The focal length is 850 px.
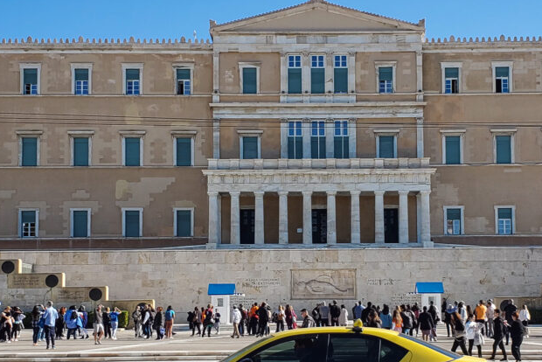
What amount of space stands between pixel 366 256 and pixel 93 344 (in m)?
16.6

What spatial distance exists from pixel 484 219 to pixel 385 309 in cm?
2253

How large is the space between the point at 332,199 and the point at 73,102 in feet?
59.9

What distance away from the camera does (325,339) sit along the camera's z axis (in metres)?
10.2

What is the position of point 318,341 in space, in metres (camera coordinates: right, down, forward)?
(0.58, 1.94, 10.16)

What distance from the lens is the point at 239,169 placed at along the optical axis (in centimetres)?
5130

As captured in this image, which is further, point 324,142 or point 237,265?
point 324,142

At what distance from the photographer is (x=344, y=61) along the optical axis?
55199 mm

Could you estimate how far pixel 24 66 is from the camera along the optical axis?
183 ft

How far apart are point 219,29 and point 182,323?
21233 mm

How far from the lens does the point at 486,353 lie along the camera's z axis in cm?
2478

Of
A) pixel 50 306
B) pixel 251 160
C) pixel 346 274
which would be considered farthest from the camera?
pixel 251 160

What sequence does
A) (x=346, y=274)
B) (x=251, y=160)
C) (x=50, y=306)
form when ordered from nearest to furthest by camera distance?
1. (x=50, y=306)
2. (x=346, y=274)
3. (x=251, y=160)

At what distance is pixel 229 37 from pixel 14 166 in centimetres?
1624

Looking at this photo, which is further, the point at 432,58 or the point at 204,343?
the point at 432,58

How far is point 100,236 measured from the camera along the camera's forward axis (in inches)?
2129

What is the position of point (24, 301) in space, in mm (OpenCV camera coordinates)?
(-11777, 5751, 40297)

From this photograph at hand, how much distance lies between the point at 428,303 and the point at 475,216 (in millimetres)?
16643

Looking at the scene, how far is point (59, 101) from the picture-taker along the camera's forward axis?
5547cm

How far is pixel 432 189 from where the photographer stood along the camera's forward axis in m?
54.4

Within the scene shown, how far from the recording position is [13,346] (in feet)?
96.7

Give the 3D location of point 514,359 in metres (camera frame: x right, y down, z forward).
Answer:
(6.61, 4.85, 22.81)

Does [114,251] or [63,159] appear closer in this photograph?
[114,251]
